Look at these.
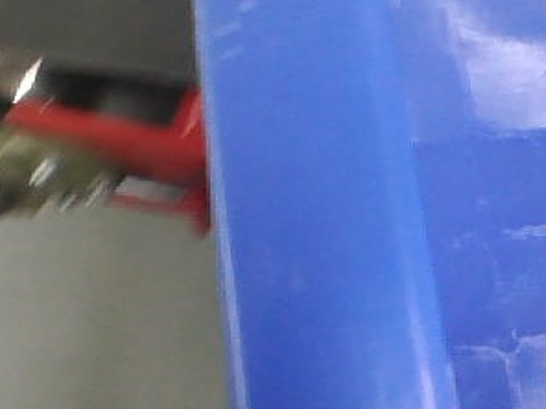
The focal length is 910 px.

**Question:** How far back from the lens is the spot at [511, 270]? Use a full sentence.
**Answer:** The distance from the camera to the spot at [511, 270] is 261 mm.

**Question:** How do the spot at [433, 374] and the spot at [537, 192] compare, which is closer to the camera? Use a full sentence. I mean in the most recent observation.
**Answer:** Checking the spot at [433, 374] against the spot at [537, 192], the one with less depth is the spot at [433, 374].

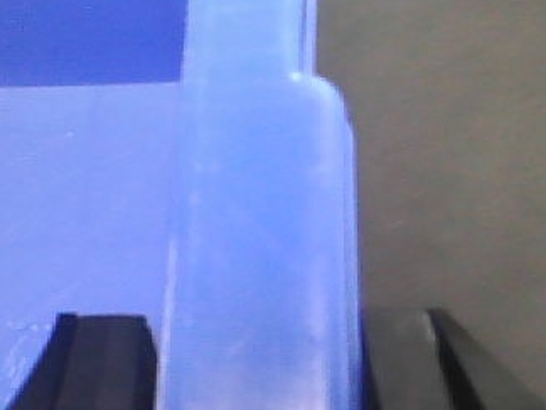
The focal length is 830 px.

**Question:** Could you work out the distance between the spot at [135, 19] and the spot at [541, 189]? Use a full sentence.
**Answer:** The spot at [135, 19] and the spot at [541, 189] are 315 mm apart.

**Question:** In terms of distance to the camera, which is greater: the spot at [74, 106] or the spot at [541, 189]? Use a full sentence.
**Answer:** From the camera's viewpoint, the farther of the spot at [74, 106] and the spot at [541, 189] is the spot at [541, 189].

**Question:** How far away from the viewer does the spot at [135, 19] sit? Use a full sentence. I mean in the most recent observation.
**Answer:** As far as I can tell, the spot at [135, 19] is 276 mm from the camera.

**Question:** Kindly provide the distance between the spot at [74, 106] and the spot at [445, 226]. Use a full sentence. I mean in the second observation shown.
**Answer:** The spot at [74, 106] and the spot at [445, 226] are 260 mm apart.

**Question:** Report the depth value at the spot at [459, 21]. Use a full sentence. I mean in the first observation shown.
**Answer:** The spot at [459, 21] is at a depth of 282 mm.

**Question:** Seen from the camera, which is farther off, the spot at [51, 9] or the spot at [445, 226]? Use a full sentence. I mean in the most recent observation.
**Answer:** Between the spot at [445, 226] and the spot at [51, 9], the one that lies farther from the camera is the spot at [445, 226].

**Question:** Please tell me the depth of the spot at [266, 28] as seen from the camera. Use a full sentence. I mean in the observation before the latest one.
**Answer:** The estimated depth of the spot at [266, 28] from the camera is 107 mm.

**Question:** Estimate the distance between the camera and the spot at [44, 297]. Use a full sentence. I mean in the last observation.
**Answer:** The depth of the spot at [44, 297] is 280 mm.

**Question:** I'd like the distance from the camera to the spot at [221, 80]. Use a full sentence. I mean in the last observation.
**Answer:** The estimated depth of the spot at [221, 80] from the camera is 108 mm.

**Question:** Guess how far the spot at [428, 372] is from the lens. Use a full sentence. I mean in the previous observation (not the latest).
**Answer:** From the lens, the spot at [428, 372] is about 88 mm away.

